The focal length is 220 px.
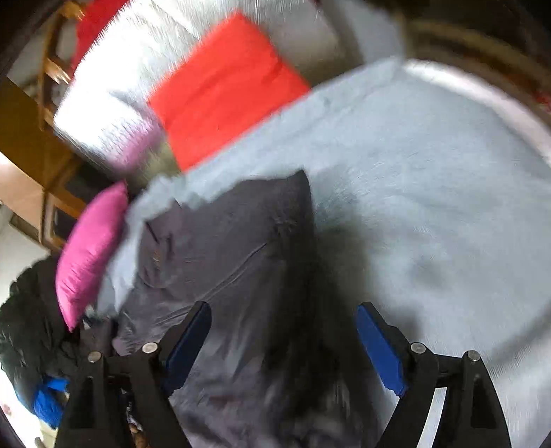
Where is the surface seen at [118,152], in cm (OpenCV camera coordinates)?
(-62.3, -29.8, 66.2)

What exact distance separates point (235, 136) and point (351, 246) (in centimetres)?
37.6

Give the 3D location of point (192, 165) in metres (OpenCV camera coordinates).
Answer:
(-0.205, -0.148, 0.495)

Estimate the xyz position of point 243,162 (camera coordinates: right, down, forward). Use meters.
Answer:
(-0.051, -0.101, 0.341)

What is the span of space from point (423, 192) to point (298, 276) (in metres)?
0.127

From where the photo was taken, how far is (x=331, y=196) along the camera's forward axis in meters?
0.205

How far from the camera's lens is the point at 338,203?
19.6 centimetres

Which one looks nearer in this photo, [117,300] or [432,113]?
[432,113]

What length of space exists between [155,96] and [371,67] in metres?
0.597

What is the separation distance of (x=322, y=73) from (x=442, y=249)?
2.127 feet

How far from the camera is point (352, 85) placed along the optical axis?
287 millimetres

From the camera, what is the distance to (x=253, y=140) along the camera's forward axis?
0.364 metres

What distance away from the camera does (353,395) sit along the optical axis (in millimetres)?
97

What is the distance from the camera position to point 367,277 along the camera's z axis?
0.481 ft

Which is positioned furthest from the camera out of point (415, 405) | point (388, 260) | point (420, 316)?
point (388, 260)

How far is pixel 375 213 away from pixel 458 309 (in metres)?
0.103

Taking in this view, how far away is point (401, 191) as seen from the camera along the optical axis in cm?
16.4

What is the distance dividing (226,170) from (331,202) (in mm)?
222

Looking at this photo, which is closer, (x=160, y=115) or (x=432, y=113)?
(x=432, y=113)

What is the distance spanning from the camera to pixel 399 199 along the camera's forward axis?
161mm

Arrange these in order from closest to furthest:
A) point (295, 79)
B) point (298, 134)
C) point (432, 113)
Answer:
point (432, 113), point (298, 134), point (295, 79)

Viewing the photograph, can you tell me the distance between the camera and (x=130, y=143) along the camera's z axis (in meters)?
0.651

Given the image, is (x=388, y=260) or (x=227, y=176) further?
(x=227, y=176)
